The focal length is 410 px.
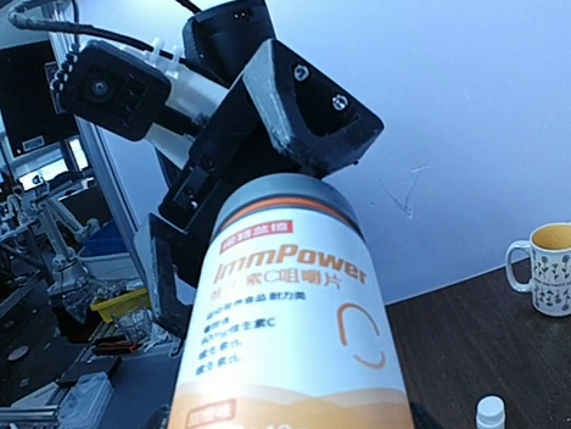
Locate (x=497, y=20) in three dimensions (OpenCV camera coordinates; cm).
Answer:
(38.0, -34.5, 61.6)

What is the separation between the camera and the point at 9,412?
0.66m

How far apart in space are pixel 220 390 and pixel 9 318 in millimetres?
4400

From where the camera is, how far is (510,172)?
704 millimetres

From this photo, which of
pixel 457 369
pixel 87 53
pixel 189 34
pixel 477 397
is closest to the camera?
pixel 87 53

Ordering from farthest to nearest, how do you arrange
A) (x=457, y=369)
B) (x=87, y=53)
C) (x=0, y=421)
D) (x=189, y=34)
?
1. (x=0, y=421)
2. (x=457, y=369)
3. (x=189, y=34)
4. (x=87, y=53)

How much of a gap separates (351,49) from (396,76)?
8.9 centimetres

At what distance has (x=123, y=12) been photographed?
0.62 m

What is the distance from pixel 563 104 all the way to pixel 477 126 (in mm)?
201

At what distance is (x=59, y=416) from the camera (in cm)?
61.5

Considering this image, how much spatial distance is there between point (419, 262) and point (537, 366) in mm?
336

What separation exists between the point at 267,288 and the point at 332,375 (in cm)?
2.4

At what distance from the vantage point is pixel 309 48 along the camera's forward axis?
645 millimetres

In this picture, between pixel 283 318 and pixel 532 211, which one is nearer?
pixel 283 318

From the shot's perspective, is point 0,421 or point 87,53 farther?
point 0,421

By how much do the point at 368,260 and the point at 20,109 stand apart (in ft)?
2.77

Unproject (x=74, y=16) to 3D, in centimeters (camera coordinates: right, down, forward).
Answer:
(-38.3, -35.7, 62.3)

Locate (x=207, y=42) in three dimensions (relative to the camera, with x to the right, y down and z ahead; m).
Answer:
(-0.051, -0.111, 0.249)

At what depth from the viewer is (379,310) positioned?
0.299ft

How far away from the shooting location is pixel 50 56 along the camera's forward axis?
29.24 inches

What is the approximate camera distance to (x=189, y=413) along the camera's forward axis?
0.07 meters

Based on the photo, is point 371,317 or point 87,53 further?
point 87,53

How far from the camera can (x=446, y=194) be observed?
28.40 inches
